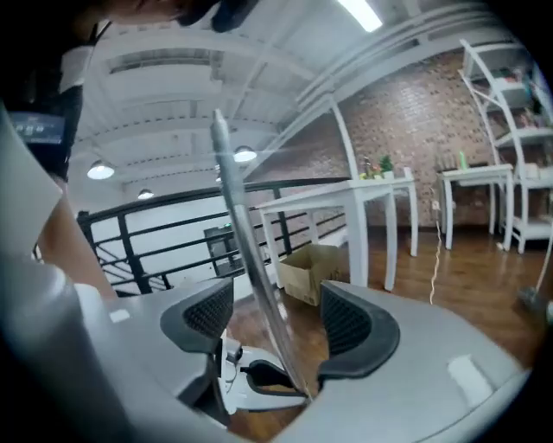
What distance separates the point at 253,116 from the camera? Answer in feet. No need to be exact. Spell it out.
Nine feet.
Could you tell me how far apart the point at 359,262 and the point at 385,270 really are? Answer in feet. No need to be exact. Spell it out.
Three feet.
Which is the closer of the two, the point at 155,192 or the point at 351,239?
The point at 351,239.
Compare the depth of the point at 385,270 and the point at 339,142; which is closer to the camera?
The point at 385,270.
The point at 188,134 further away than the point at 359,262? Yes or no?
Yes.
